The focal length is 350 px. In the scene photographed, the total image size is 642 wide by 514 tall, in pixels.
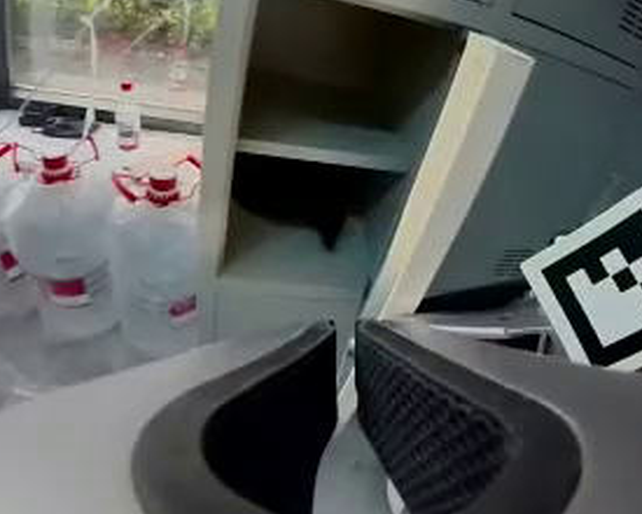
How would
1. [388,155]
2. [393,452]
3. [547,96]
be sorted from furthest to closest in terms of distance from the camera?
[388,155] → [547,96] → [393,452]

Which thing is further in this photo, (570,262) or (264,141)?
(264,141)

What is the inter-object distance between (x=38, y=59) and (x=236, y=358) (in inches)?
58.35

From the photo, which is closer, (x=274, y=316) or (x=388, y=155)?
(x=388, y=155)

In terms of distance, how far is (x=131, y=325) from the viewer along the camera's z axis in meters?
0.88

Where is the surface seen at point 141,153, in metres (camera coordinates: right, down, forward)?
(-0.516, -0.272, 0.912)

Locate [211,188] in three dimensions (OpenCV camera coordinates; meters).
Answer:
(-0.139, -0.082, 0.429)

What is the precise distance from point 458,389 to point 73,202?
0.83 meters

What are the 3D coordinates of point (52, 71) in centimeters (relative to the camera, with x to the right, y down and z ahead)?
(-99.6, -60.3, 98.3)

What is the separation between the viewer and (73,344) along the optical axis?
0.89 meters

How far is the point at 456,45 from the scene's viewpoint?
34.4 centimetres

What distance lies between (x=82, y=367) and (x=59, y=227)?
0.40 meters

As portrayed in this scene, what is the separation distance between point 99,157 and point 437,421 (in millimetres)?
860

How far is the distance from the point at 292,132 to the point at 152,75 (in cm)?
97.1

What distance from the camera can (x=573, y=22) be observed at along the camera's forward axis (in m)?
0.30

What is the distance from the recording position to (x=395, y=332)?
0.10 metres

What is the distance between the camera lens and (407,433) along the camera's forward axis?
0.299 ft

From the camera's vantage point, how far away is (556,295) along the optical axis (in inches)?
5.45

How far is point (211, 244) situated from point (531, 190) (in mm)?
483

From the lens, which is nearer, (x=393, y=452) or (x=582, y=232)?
(x=393, y=452)

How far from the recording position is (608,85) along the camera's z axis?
368 millimetres

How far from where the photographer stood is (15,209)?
636 mm

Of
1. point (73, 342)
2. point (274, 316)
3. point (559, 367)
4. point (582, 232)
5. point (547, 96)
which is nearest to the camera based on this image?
point (559, 367)
